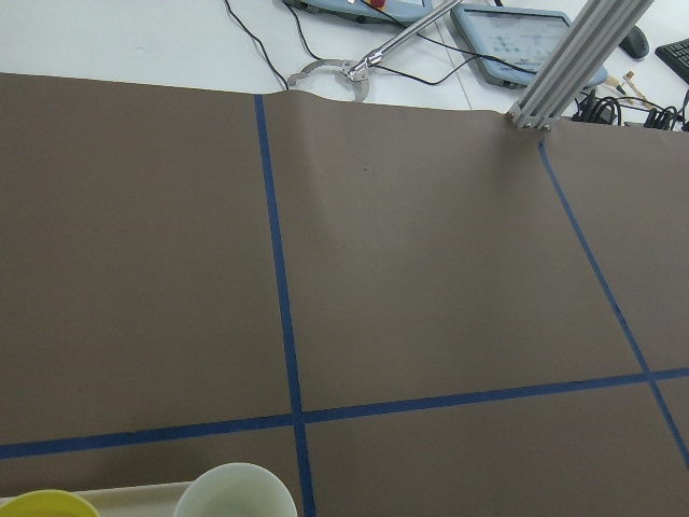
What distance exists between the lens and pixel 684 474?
505 millimetres

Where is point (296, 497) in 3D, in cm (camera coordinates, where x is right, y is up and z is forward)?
(-3.9, -18.8, 40.0)

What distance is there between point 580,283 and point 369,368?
30.0 centimetres

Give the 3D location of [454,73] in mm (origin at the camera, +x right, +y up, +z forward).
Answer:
(205, 350, 935)

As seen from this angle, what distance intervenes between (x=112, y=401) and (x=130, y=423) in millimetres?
24

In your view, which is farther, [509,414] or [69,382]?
[509,414]

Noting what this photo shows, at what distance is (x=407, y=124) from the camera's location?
2.187 ft

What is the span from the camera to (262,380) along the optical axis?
44.1 cm

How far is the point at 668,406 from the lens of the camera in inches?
21.38

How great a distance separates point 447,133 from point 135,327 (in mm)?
465

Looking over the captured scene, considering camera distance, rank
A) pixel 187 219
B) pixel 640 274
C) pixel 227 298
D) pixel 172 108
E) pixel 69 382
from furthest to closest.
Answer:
1. pixel 640 274
2. pixel 172 108
3. pixel 187 219
4. pixel 227 298
5. pixel 69 382

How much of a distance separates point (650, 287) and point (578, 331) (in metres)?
0.149

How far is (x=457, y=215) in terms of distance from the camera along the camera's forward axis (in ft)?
1.986

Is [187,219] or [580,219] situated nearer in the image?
[187,219]

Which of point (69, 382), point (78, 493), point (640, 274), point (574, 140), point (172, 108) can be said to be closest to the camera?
point (78, 493)

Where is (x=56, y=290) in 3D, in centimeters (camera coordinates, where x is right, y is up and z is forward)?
(-25.0, -2.5, 43.3)

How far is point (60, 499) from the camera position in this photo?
0.303m

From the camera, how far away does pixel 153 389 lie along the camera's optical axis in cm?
41.3

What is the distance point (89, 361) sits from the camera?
0.411m

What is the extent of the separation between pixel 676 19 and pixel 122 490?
1.657m

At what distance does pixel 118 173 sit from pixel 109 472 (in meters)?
0.287

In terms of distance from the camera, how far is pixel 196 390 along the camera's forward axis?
0.422 m

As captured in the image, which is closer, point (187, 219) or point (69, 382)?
point (69, 382)
